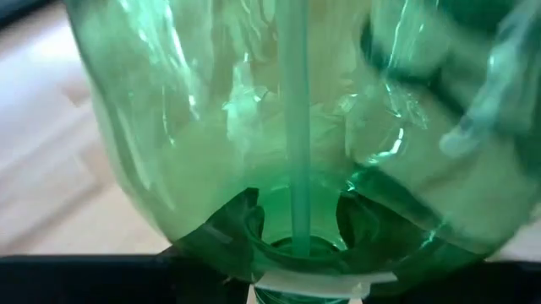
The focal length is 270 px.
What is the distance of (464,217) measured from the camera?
0.729ft

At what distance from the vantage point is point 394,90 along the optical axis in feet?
0.866

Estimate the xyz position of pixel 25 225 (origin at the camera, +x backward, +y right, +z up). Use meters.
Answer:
(-0.216, -0.197, -0.057)

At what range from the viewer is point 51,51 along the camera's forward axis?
286mm

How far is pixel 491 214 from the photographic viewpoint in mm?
220

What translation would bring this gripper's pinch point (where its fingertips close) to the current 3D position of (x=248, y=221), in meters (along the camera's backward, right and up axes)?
(0.032, -0.017, 0.000)

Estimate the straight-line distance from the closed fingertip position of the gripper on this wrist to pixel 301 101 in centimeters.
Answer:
15.5

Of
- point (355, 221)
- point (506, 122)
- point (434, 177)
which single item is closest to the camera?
point (355, 221)

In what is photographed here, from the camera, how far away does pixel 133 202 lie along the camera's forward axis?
22.7 cm

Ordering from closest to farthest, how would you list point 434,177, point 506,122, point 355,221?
point 355,221 < point 434,177 < point 506,122

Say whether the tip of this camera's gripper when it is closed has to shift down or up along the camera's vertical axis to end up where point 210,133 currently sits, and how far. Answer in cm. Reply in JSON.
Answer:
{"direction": "up", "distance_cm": 3.8}

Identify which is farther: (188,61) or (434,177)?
(188,61)

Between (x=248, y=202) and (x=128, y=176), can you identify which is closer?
(x=248, y=202)

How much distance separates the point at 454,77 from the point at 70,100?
0.375 m

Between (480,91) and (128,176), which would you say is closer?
(128,176)

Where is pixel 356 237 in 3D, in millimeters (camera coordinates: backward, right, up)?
(-85, 26, -26)

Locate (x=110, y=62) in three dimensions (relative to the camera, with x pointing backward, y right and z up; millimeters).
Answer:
(-270, -162, 92)

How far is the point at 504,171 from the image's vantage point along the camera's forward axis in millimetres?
238

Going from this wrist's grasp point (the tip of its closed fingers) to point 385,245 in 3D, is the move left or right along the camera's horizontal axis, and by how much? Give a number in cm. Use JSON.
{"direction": "right", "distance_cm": 1.8}

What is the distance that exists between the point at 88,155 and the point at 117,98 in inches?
2.40

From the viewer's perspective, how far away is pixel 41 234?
0.214 metres

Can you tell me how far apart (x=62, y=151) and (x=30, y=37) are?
0.152 m

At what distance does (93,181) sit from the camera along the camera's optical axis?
0.760 ft

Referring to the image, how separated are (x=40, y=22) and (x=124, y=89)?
147 mm

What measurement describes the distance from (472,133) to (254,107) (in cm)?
20.6

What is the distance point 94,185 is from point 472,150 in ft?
1.100

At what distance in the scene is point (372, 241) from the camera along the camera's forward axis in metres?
0.075
